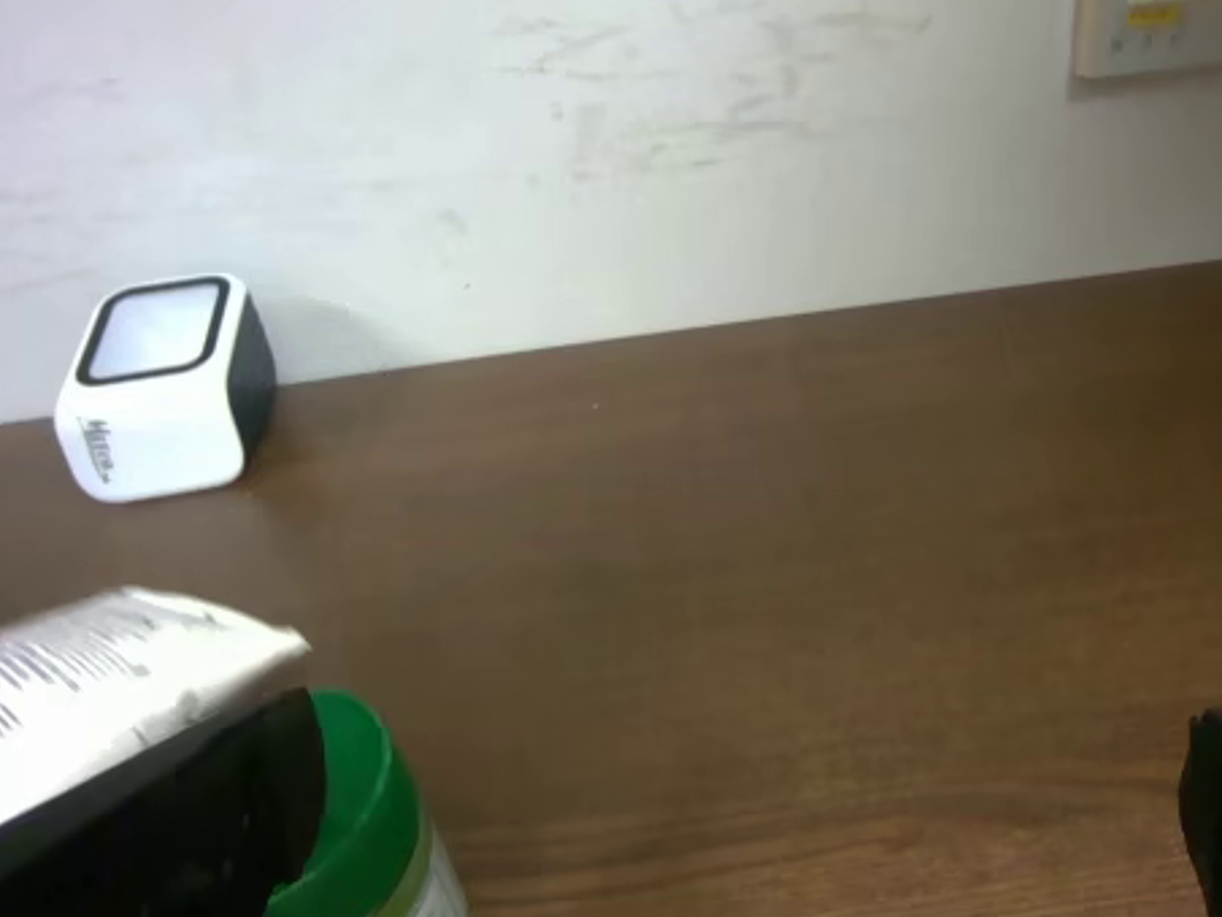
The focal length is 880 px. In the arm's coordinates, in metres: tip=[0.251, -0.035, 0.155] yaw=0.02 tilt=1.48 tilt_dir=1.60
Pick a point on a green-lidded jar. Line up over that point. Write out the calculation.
Green-lidded jar: at (379, 877)
Spot straight below the gripper: below the image
Offset right in the image: about -0.085 m
Offset up in the image: about 0.049 m
Image right, in the arm's axes = (cos(yaw), sin(yaw)) = (cos(0.02), sin(0.02)) = (1.000, 0.020)
Image up, in the arm's axes = (-sin(yaw), cos(yaw)) = (-0.020, 1.000)
Move = offset right * image right + offset up * image up = -0.085 * (1.000, 0.020) + 0.049 * (-0.020, 1.000) = (-0.086, 0.047) m
Goal = tip + move = (0.251, -0.035) + (-0.086, 0.047) = (0.165, 0.012) m
Length of the move = sqrt((-0.086)^2 + 0.047^2) = 0.098 m
Lined up already (within 0.02 m)? 0.098 >= 0.02, so no
